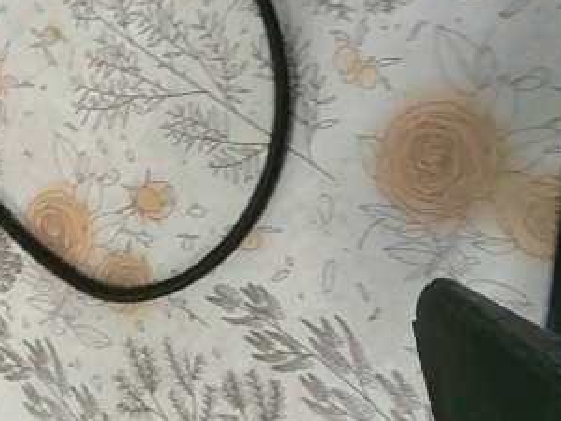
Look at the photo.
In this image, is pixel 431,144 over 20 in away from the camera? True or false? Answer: False
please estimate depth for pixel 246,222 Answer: 12.3 in
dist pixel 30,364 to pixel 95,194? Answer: 3.5 in
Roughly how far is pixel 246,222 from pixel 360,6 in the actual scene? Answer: 3.5 in
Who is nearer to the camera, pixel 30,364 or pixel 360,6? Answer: Pixel 360,6
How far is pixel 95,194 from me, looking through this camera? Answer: 13.6 in
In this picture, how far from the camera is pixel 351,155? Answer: 11.6 in
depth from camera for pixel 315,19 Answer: 11.7 in
